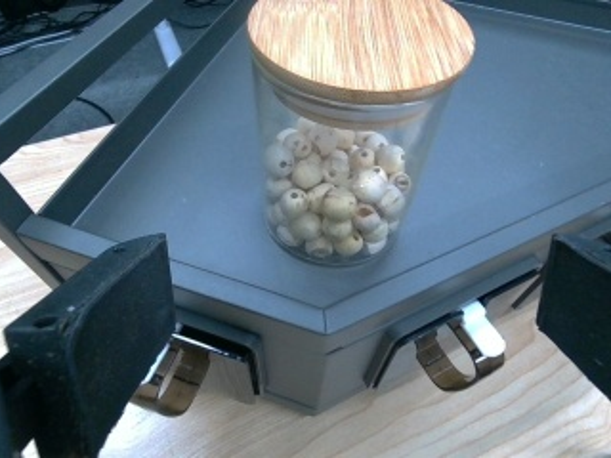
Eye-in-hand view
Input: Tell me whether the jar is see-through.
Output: Yes, it is.
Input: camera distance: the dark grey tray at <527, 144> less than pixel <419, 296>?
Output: no
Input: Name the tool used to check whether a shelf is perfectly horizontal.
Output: A spirit level
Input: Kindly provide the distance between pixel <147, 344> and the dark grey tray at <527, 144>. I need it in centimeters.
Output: 19.7 cm
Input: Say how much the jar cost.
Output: I can't tell the jar's price from the photo.
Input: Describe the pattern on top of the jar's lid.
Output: Streaky wood grain
